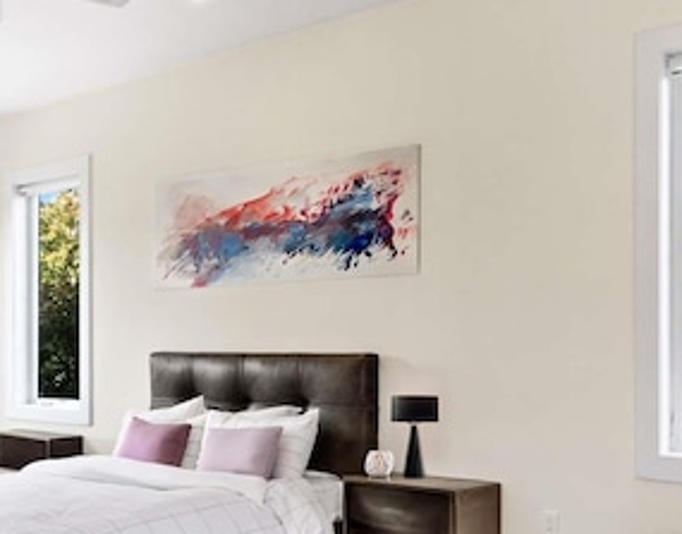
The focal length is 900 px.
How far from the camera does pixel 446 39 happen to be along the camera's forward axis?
4858mm

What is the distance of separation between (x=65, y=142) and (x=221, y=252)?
1765 millimetres

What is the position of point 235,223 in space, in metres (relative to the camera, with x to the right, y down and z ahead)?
(-0.65, -0.26, 5.54)

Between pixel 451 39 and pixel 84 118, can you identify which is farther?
pixel 84 118

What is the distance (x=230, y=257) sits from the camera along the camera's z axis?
5531 mm

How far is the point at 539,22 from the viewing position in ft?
15.1

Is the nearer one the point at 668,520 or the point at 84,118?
the point at 668,520

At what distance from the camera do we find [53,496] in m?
3.66

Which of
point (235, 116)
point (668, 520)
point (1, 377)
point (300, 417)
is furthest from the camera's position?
point (1, 377)

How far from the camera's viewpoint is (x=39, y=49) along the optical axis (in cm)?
544

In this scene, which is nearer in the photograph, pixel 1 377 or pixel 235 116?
pixel 235 116

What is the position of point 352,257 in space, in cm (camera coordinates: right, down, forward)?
(5, -4, 503)

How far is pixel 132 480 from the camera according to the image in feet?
13.8

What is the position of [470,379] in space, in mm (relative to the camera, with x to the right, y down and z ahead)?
(630, 569, 4585)

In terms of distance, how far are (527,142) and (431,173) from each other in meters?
0.50

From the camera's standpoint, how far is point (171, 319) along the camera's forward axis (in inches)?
228

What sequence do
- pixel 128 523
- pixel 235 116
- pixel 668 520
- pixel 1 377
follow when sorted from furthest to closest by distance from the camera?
pixel 1 377, pixel 235 116, pixel 668 520, pixel 128 523

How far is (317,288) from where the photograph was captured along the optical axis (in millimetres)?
5163

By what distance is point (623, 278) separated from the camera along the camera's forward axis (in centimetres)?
421

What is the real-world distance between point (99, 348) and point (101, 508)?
282 cm

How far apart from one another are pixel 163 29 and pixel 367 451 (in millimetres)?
2615

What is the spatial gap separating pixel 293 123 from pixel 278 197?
42cm

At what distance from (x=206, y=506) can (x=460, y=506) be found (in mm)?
1167
